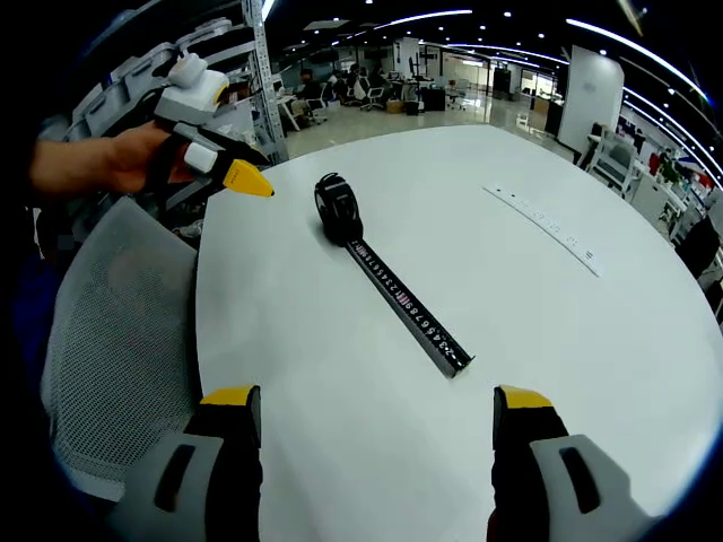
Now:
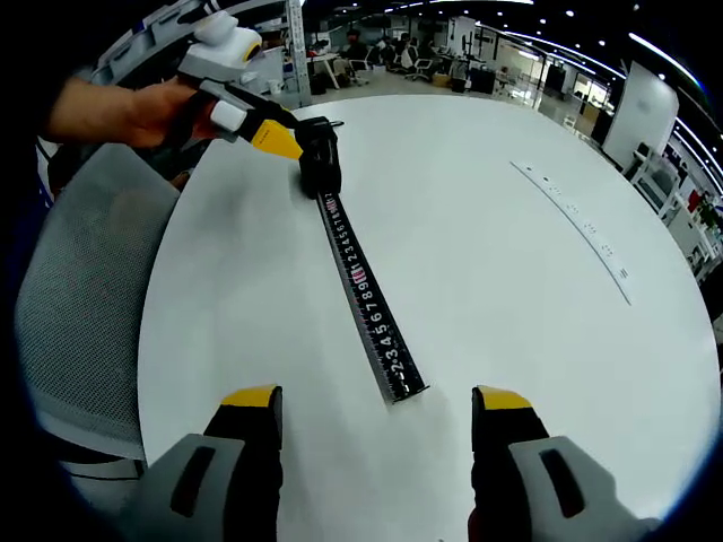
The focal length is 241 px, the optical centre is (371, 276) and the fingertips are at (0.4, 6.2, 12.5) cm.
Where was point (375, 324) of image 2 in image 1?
[426, 329]
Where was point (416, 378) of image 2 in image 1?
[463, 355]
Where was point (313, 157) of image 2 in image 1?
[342, 214]
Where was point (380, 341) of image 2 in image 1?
[433, 338]
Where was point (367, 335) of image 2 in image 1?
[424, 337]
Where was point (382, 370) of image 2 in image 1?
[440, 356]
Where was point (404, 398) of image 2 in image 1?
[460, 370]
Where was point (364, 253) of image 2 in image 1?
[401, 282]
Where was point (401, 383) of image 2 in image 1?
[455, 361]
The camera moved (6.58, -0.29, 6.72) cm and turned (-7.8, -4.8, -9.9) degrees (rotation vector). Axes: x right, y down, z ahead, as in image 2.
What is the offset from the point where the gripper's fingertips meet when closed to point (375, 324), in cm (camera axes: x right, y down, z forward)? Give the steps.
Match in image 1: (426, 329)
Lens distortion: small
With the camera's turn undone = (426, 329) rotated by (7.8, 4.8, 9.9) degrees = (439, 307)
Shift in x = 439 − 375 = 64 px
Pixels from centre = 439 − 371 = 68 px
Depth = (focal length × move right − pixels from centre × move ahead) / shift = (241 × 6.58 − 68 × 6.72) / 64 = (1585.78 − 456.96) / 64 = 1128.82 / 64 = 17.6 cm
Right of the camera = (x − centre x) × depth / focal length = (375 − 371) × 17.6 / 241 = 0.3 cm
Down from the camera = (y − centre y) × depth / focal length = (324 − 276) × 17.6 / 241 = 3.5 cm
From the fingertips = (right, down, depth) − fingertips = (0.3, 3.5, 17.6) − (0.4, 6.2, 12.5) = (-0.1, -2.7, 5.1) cm
Would the fingertips close on that exact spot? no
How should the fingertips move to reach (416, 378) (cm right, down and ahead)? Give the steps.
Match in image 1: (463, 355)
Lens distortion: too large to triangulate
Depth ≈ 14.6 cm
Right of the camera ≈ 2.9 cm
Down from the camera ≈ 6.7 cm
From the fingertips = (right, down, depth) − fingertips = (2.9, 6.7, 14.6) − (0.4, 6.2, 12.5) = (2.5, 0.5, 2.1) cm
Would the fingertips close on that exact spot? no
